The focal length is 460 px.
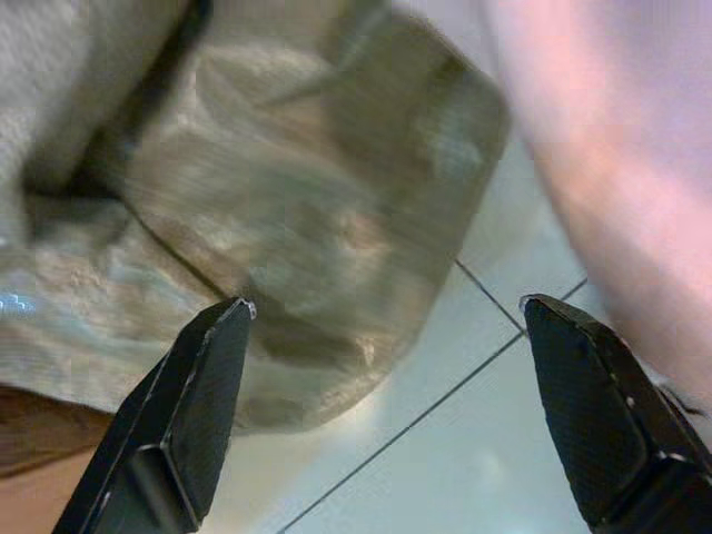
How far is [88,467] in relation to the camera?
66 millimetres

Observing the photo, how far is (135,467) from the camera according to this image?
0.066m

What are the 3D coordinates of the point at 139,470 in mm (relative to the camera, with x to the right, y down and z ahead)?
(-32, 30, 67)

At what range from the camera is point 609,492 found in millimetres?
75

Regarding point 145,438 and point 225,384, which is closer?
point 145,438

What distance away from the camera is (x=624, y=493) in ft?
0.240

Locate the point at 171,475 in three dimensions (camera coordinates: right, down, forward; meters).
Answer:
(-0.029, 0.033, 0.070)

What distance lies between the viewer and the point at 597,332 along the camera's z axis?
0.263 ft

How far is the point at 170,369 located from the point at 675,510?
0.268 feet

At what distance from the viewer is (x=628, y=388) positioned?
73mm

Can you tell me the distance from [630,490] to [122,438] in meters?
0.080

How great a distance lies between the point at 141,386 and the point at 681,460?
85 mm

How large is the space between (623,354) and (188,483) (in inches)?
2.95

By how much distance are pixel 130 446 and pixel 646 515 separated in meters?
0.078

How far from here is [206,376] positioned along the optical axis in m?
0.081

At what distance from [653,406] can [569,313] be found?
26mm

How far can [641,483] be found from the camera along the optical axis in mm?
72

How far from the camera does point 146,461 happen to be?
0.219 ft

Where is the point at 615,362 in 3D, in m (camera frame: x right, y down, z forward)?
(0.043, 0.016, 0.075)
